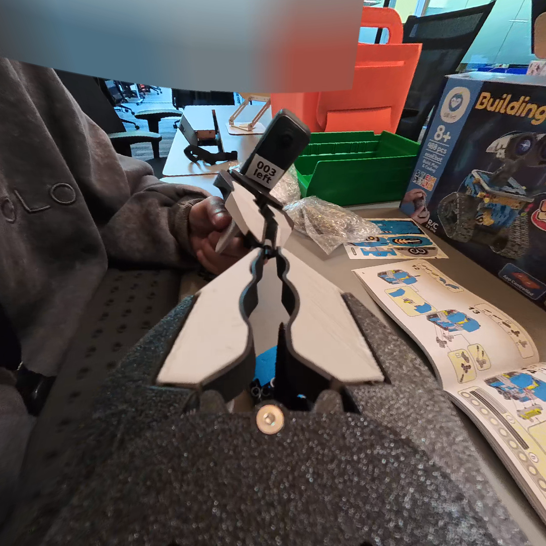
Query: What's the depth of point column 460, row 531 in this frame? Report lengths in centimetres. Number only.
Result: 4
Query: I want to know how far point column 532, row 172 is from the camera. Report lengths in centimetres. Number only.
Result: 28
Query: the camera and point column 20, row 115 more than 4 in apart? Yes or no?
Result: Yes
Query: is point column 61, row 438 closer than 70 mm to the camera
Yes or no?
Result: No
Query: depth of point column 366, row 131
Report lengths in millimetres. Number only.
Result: 598
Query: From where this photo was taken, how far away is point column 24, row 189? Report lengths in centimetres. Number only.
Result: 22
